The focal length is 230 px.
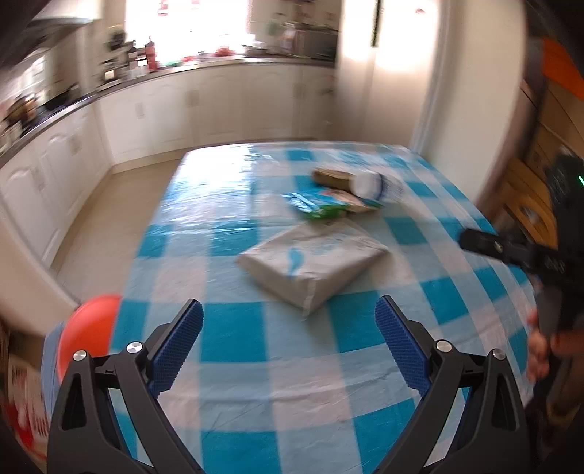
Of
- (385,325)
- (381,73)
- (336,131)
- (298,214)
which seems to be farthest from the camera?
(336,131)

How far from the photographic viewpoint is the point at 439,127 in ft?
1.396

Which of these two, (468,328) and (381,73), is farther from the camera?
(381,73)

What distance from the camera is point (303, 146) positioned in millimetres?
459

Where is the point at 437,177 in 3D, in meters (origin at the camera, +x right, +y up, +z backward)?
(0.344, 0.142, -0.424)

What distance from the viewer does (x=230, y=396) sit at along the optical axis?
0.428ft

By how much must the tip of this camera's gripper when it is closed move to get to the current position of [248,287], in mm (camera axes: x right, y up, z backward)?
(-37, -12, -72)

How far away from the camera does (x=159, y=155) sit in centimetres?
155.2

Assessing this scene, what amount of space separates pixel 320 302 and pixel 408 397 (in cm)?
11.7

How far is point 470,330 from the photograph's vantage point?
0.166 m

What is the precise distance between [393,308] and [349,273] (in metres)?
0.110

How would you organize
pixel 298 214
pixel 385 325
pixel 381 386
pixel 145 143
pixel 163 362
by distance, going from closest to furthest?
pixel 163 362 → pixel 385 325 → pixel 381 386 → pixel 298 214 → pixel 145 143

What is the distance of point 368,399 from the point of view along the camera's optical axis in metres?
0.130

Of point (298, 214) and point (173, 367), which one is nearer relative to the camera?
point (173, 367)

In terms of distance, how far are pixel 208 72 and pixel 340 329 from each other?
1734mm

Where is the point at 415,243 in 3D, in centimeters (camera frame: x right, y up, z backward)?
(16.5, -0.7, -26.0)

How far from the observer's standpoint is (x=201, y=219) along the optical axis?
0.269 metres

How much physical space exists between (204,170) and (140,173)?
1.626m

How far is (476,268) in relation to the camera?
0.758ft

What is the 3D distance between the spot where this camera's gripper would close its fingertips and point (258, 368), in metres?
0.071

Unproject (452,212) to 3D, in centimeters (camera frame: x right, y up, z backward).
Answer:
(29.5, 4.7, -32.5)

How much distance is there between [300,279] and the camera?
0.184 meters

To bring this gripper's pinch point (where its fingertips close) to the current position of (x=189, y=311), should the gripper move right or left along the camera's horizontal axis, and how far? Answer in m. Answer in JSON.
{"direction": "left", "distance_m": 0.048}

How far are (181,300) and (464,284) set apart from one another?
31.7 centimetres

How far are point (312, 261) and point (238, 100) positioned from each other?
1.651 meters

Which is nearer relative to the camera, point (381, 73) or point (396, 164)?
point (396, 164)

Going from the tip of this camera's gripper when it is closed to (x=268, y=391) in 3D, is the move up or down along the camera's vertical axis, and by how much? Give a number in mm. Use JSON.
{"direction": "down", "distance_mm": 78}
